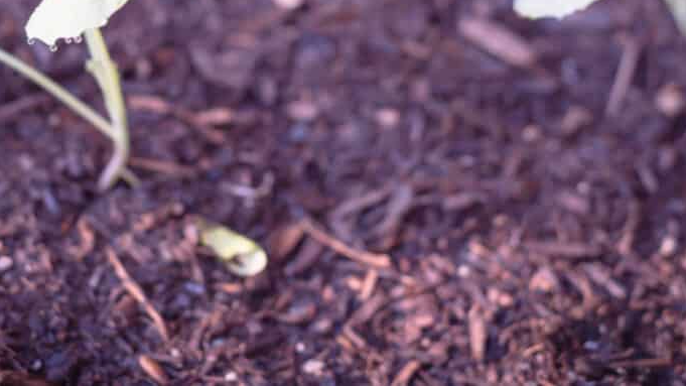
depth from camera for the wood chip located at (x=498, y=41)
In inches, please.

13.0

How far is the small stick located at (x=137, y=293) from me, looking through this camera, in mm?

281

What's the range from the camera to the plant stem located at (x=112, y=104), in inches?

11.2

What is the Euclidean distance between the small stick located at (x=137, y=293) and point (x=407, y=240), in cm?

5.3

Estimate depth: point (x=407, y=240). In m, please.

0.297

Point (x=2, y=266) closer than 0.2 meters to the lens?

No

